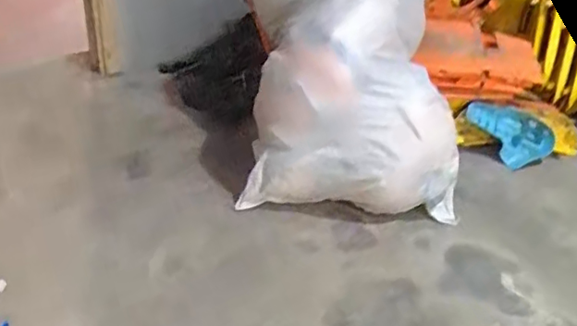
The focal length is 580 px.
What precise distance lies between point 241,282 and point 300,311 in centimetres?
14.7

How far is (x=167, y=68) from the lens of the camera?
1.881 m

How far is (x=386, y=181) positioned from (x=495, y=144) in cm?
47.4

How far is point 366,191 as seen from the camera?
52.37 inches

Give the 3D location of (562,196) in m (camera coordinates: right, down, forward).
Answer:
(0.700, 0.086, 1.468)

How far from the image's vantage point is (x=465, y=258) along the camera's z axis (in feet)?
4.301

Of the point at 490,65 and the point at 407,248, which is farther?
the point at 490,65

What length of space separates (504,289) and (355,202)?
374mm

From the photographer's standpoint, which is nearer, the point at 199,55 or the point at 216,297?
the point at 216,297

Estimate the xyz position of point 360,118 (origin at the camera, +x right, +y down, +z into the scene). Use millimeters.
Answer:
(146, -92, 1173)

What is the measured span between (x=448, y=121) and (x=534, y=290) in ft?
1.336

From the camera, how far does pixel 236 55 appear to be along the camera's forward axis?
1659 millimetres

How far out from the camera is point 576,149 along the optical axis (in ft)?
5.340

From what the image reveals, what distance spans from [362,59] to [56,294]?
790 millimetres

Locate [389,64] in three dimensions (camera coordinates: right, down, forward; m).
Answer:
(0.211, -0.205, 1.198)

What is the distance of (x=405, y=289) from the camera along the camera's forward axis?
1.236 meters

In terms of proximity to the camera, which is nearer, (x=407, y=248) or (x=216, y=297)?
(x=216, y=297)

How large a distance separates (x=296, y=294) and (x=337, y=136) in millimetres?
339

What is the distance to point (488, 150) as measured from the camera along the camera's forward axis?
5.321 feet

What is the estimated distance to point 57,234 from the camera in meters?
1.346

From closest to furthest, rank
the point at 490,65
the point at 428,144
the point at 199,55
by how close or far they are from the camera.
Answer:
the point at 428,144, the point at 490,65, the point at 199,55

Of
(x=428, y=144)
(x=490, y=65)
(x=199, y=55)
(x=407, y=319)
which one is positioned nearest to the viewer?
(x=407, y=319)

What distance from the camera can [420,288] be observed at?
1.238m
